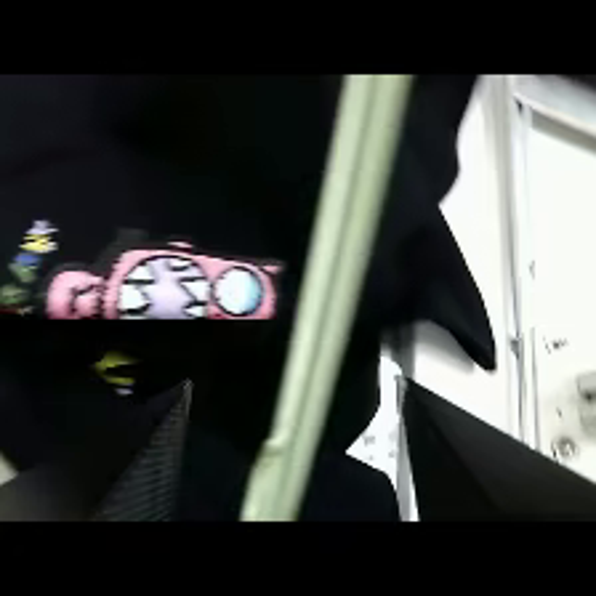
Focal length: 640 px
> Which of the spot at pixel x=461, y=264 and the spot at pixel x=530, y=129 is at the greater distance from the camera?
spot at pixel x=530, y=129
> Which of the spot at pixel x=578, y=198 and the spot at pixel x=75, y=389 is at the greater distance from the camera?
spot at pixel x=578, y=198
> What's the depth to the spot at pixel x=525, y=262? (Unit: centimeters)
44.5
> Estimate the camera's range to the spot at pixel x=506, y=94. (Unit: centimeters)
50.7
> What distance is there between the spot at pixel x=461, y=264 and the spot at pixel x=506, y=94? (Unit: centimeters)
18.8
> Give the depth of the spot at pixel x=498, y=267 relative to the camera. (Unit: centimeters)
44.3
